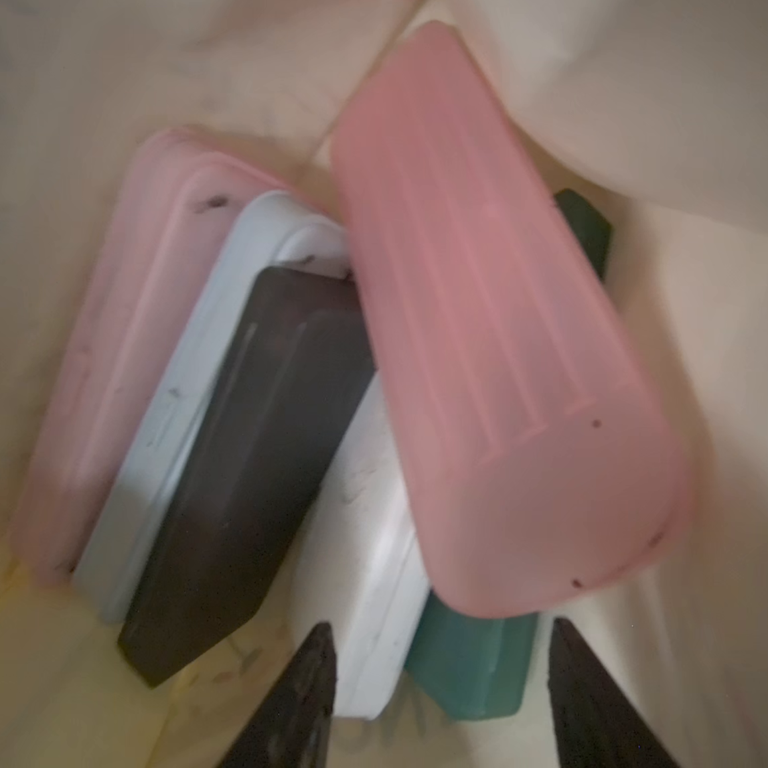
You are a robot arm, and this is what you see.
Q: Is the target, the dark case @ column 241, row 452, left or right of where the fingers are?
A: left
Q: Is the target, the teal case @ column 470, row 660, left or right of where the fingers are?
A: right
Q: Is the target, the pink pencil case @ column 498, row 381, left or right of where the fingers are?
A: right
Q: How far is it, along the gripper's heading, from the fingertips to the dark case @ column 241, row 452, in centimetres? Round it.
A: approximately 8 centimetres
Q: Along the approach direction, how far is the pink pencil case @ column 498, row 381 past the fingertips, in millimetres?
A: approximately 52 millimetres
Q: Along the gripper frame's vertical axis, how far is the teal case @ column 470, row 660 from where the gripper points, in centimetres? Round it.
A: down by 8 centimetres
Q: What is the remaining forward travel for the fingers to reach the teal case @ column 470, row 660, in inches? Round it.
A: approximately 2 inches
